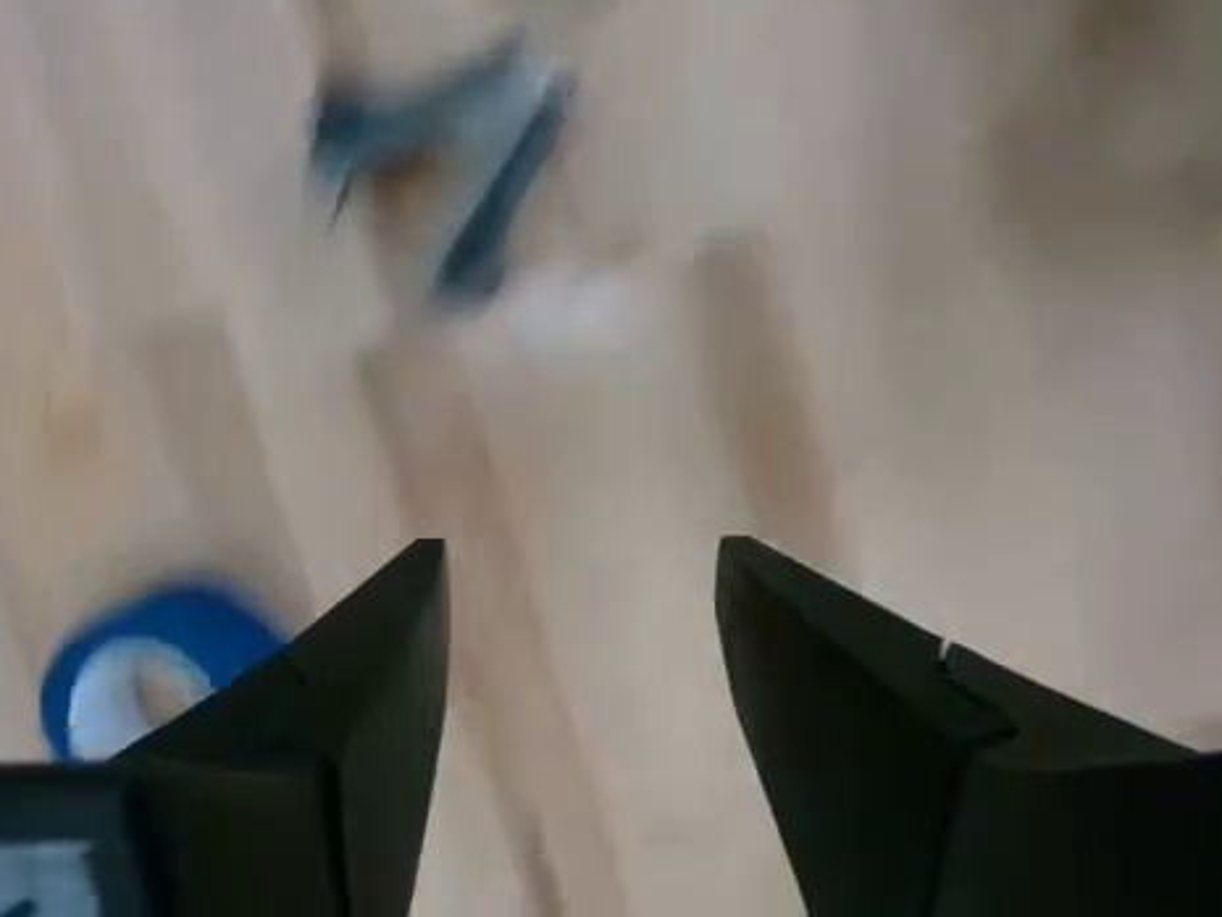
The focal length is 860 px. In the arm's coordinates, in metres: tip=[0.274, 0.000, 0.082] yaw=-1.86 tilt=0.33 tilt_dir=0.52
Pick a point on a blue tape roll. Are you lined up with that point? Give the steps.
Blue tape roll: at (190, 626)
Spot straight below the gripper: (665, 466)
Gap right in the image ≈ -0.121 m
Gap up in the image ≈ -0.045 m
Image right, in the arm's axes = (cos(yaw), sin(yaw)) = (cos(-1.86), sin(-1.86)) = (-0.285, -0.958)
Image up, in the arm's axes = (-sin(yaw), cos(yaw)) = (0.958, -0.285)
Move = gap right × image right + gap up × image up = -0.121 × (-0.285, -0.958) + (-0.045) × (0.958, -0.285) = (-0.009, 0.129) m
Target = tip + move = (0.274, 0.000) + (-0.009, 0.129) = (0.265, 0.129) m
Length of the move = √((-0.009)² + 0.129²) = 0.129 m
Lined up (within 0.02 m)? 0.129 ≥ 0.02, so no
